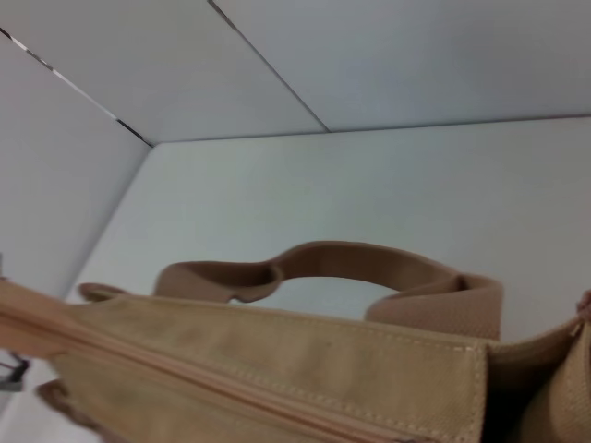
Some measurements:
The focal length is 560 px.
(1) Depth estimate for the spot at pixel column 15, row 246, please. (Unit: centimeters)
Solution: 81.7 centimetres
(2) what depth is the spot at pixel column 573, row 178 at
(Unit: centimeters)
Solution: 44.1 centimetres
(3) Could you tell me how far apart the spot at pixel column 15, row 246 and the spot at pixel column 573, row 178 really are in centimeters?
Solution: 73.4 centimetres
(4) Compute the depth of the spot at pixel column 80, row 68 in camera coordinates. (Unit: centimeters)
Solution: 79.4 centimetres
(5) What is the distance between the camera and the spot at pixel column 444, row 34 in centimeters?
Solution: 43.8 centimetres
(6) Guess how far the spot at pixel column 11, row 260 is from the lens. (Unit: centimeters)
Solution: 81.4 centimetres
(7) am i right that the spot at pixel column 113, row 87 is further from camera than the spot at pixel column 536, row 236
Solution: Yes
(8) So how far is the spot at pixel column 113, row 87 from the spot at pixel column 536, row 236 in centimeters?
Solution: 61.7 centimetres
